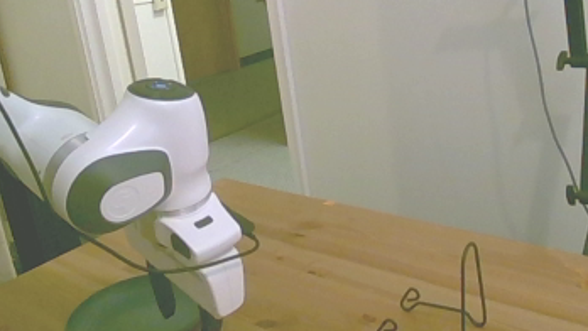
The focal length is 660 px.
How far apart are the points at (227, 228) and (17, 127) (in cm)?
24.1
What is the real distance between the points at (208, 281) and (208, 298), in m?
0.038
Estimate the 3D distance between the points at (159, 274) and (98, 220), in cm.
23.1
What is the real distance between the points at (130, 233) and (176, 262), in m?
0.102
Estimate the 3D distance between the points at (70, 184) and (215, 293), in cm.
20.1
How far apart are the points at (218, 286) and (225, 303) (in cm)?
2.6
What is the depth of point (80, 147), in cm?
64.2
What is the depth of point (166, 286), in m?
0.851
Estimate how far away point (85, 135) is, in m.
0.659
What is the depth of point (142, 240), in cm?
81.8
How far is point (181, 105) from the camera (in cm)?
67.7
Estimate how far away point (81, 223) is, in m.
0.629
